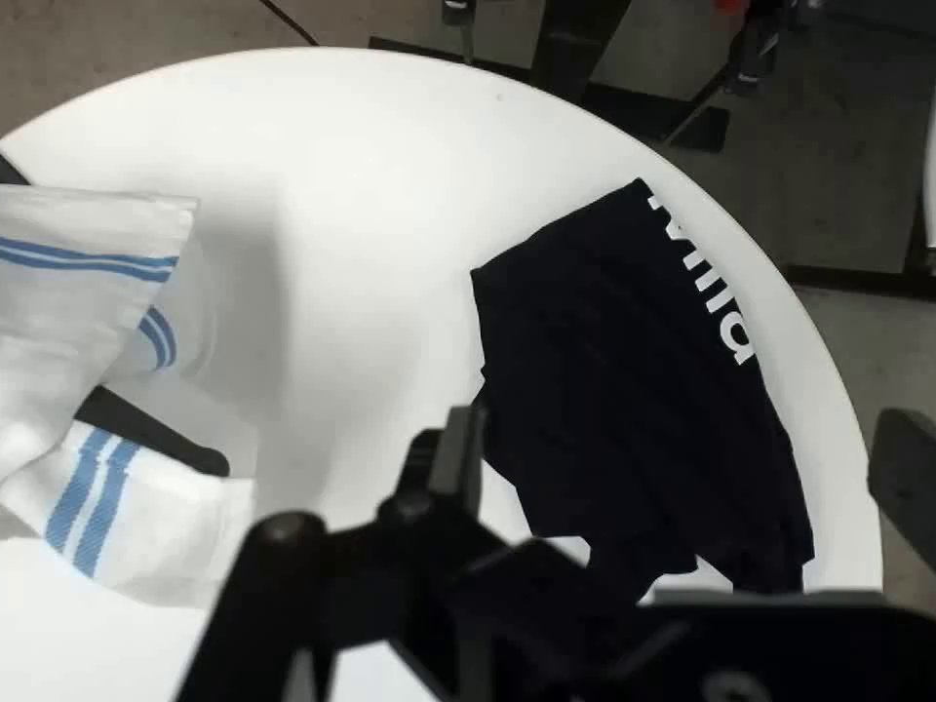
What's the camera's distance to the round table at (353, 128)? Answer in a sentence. It's roughly 56.1 cm from the lens.
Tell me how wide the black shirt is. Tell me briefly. About 23.3 cm.
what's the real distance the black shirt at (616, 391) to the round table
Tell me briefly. Just about 29.5 cm.
